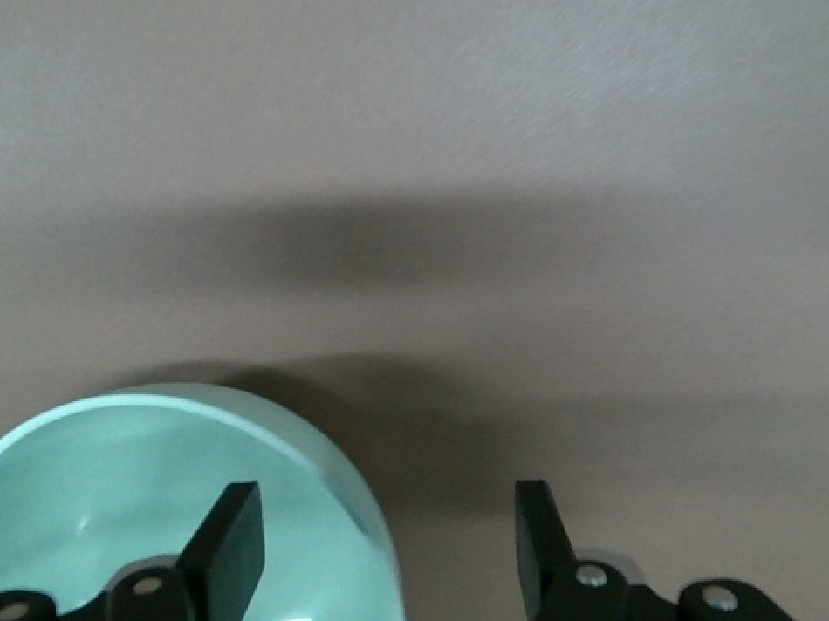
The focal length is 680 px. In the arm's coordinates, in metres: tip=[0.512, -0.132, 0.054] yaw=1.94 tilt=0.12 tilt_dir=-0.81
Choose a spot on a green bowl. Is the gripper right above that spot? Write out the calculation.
Green bowl: pixel (102, 485)
Going straight down, the gripper lands at: (419, 412)
Offset right in the picture ≈ -0.104 m
Offset up in the picture ≈ -0.023 m
Picture right, in the arm's axes = (cos(yaw), sin(yaw)) = (cos(1.94), sin(1.94)) = (-0.361, 0.933)
Picture up, in the arm's axes = (-sin(yaw), cos(yaw)) = (-0.933, -0.361)
Move = offset right × picture right + offset up × picture up = -0.104 × (-0.361, 0.933) + (-0.023) × (-0.933, -0.361) = (0.059, -0.089) m
New position = tip + move = (0.512, -0.132) + (0.059, -0.089) = (0.571, -0.221) m
Distance to move = √(0.059² + (-0.089)²) = 0.107 m
Lined up (within 0.02 m)? 0.107 ≥ 0.02, so no
